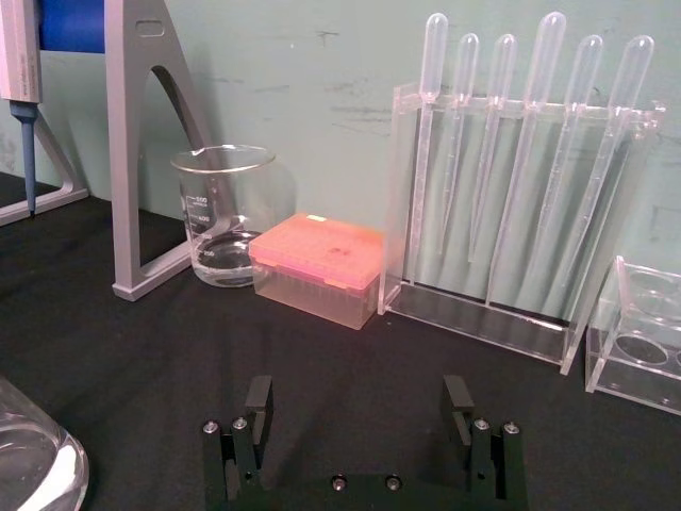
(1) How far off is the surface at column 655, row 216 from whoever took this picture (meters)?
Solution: 0.300 m.
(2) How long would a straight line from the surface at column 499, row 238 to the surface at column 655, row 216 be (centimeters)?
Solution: 10.8 cm.
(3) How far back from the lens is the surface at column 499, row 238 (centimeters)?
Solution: 35.4 cm.
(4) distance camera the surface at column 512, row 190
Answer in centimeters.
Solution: 33.0 cm.
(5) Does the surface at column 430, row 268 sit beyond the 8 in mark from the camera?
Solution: Yes.
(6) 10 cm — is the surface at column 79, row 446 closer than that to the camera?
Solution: No.
